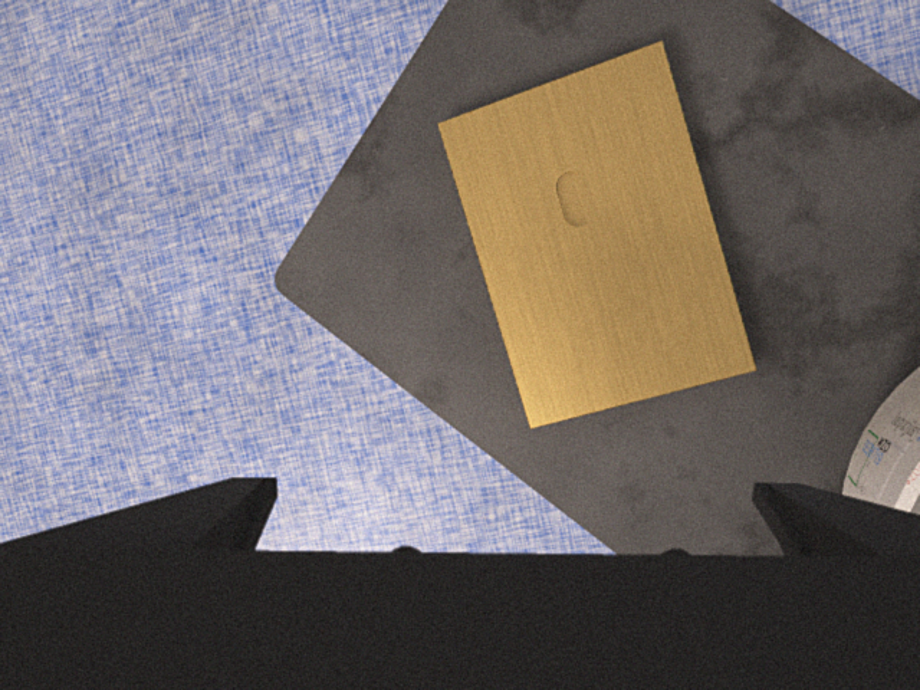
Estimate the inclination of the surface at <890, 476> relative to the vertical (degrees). 1
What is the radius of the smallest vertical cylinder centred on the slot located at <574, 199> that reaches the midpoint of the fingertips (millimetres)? 67
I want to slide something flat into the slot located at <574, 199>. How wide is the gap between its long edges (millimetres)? 13
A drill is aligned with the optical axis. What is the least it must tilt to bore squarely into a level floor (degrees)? 15
